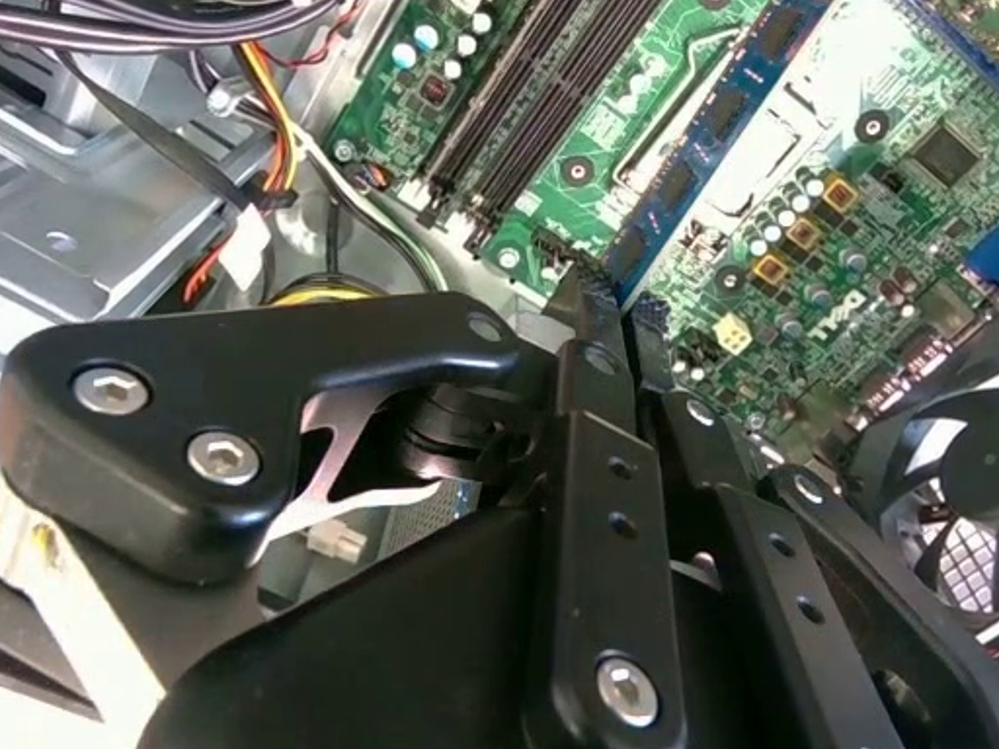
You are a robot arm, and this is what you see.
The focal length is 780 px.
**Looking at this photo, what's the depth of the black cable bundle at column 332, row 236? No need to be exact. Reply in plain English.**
The depth is 30 cm.

